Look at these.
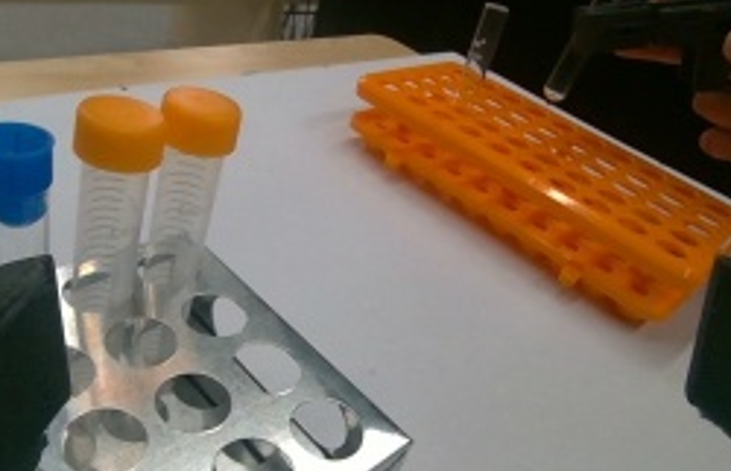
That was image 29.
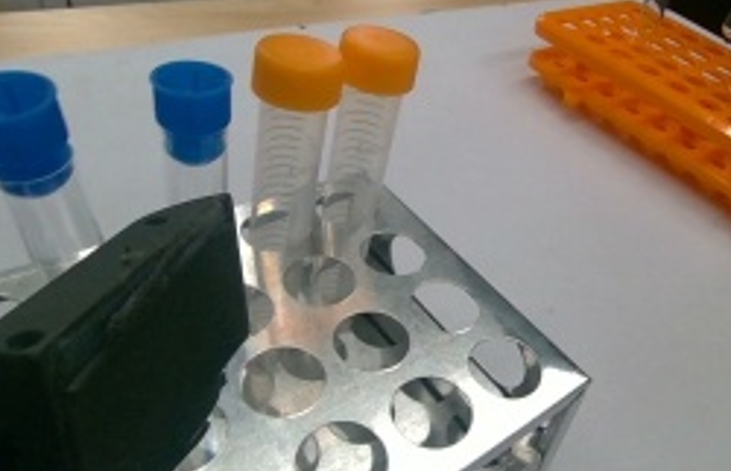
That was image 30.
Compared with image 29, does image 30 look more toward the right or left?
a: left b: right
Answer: a
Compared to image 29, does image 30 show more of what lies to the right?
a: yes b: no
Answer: b
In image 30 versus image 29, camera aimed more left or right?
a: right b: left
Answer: b
